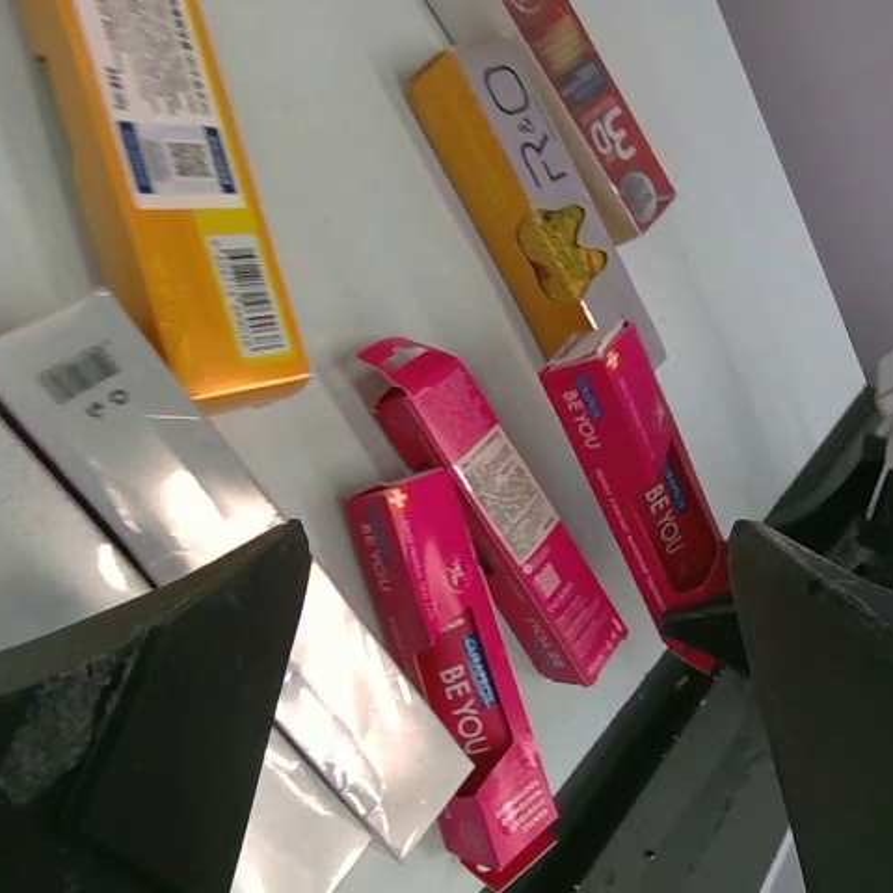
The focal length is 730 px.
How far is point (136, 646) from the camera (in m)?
0.09
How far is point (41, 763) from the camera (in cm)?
6.9
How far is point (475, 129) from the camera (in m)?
0.35
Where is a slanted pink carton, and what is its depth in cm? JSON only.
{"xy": [436, 417], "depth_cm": 30.0}
